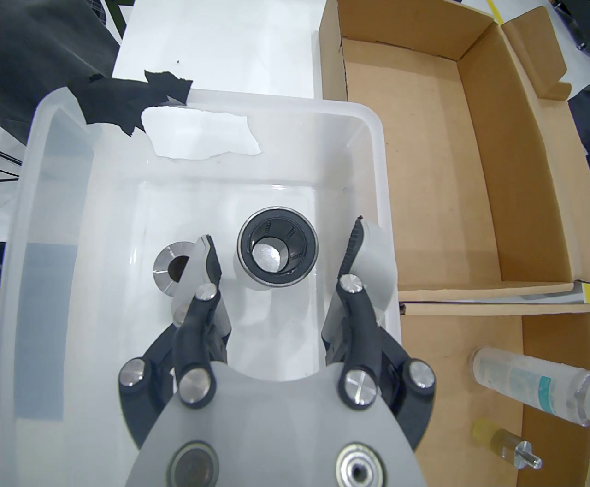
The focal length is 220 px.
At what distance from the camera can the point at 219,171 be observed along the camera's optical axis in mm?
198

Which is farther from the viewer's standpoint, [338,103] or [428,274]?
[428,274]

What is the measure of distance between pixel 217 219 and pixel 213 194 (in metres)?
0.025

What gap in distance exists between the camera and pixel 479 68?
25.6 centimetres

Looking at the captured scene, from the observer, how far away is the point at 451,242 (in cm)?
23.2

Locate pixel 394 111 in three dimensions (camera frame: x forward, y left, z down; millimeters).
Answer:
(255, -127, -145)

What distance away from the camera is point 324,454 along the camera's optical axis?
0.045 meters

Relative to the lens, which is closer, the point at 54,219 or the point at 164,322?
the point at 54,219

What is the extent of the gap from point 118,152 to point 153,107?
67 millimetres

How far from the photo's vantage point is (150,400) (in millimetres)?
61

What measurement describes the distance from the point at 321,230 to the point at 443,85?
26.8 centimetres

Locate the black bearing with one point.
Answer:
(276, 252)

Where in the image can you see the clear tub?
[230,98]

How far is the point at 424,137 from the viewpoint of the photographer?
25.3 centimetres

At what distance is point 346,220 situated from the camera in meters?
0.167

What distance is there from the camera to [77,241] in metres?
0.184

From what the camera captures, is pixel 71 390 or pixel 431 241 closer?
pixel 71 390

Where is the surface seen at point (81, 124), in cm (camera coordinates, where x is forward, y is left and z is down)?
(12.9, 12.8, -6.8)

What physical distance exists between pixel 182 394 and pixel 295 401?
2.9cm
